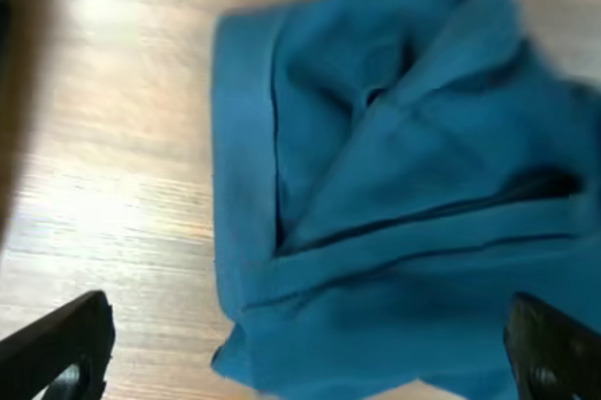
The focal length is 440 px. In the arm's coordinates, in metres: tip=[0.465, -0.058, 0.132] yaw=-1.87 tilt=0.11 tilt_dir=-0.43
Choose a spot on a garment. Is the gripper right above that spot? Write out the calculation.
Garment: at (440, 180)
Where the gripper would land: (306, 142)
Error right in the picture ≈ 0.064 m
Error up in the picture ≈ -0.013 m
Picture right, in the arm's axes = (cos(yaw), sin(yaw)) = (cos(-1.87), sin(-1.87)) = (-0.295, -0.956)
Picture up, in the arm's axes = (-sin(yaw), cos(yaw)) = (0.956, -0.295)
Move = error right * picture right + error up * picture up = 0.064 * (-0.295, -0.956) + (-0.013) * (0.956, -0.295) = (-0.031, -0.057) m
Goal = tip + move = (0.465, -0.058) + (-0.031, -0.057) = (0.434, -0.115) m
Length of the move = sqrt((-0.031)^2 + (-0.057)^2) = 0.065 m
Lined up (within 0.02 m)? 0.065 >= 0.02, so no
